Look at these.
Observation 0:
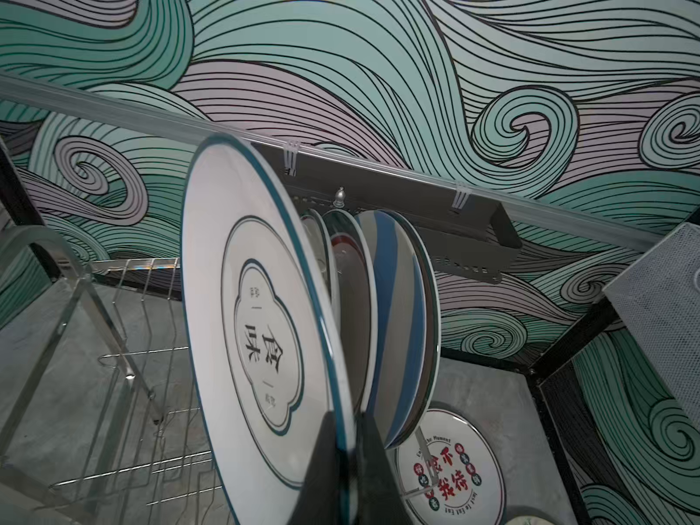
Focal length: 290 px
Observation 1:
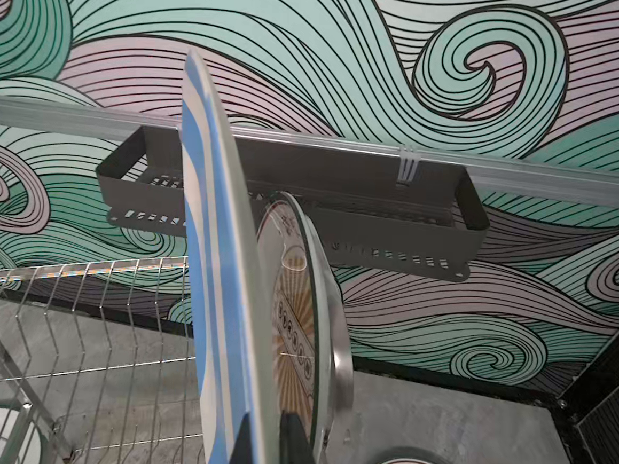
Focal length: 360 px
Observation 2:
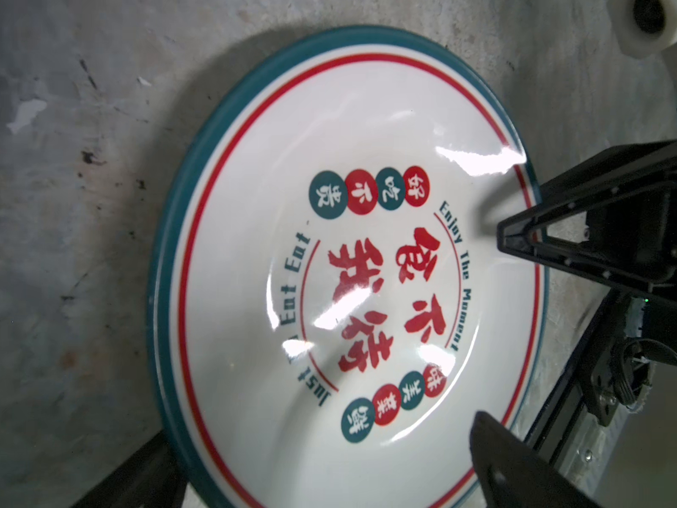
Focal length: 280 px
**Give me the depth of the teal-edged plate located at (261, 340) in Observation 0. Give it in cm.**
15.6cm

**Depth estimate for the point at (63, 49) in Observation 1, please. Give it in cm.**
42.8cm

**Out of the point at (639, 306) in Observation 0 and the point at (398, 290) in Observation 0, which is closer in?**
the point at (398, 290) in Observation 0

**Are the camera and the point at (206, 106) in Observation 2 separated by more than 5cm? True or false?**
true

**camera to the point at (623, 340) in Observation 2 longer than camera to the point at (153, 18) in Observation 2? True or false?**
true

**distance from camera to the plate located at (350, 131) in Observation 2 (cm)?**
11.9cm

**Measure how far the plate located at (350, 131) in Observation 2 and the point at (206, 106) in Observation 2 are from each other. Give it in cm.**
5.5cm

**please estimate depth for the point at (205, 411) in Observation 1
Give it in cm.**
14.8cm

